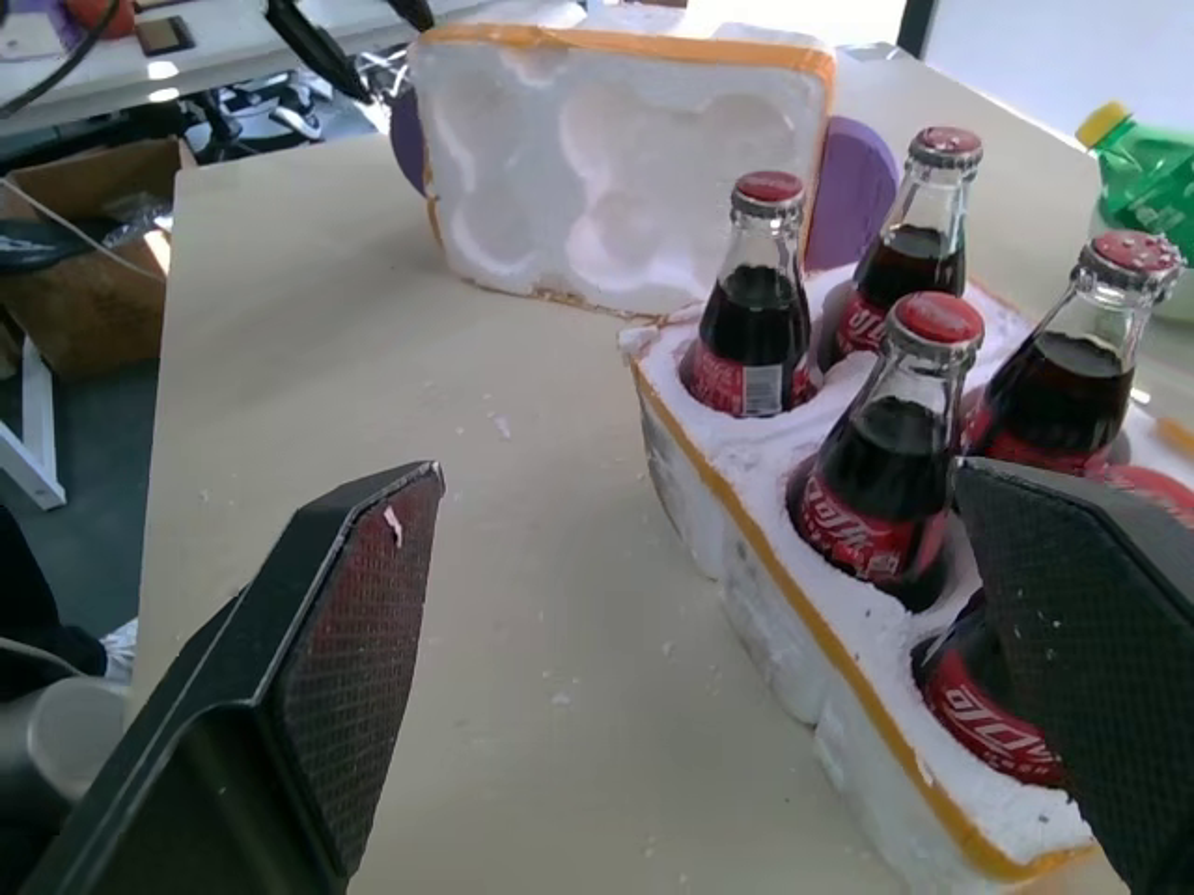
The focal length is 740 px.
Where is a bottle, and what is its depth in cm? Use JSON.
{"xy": [872, 502], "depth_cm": 24.0}
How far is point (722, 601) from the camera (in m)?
0.334
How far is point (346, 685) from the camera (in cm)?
6.8
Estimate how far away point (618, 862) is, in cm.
28.8
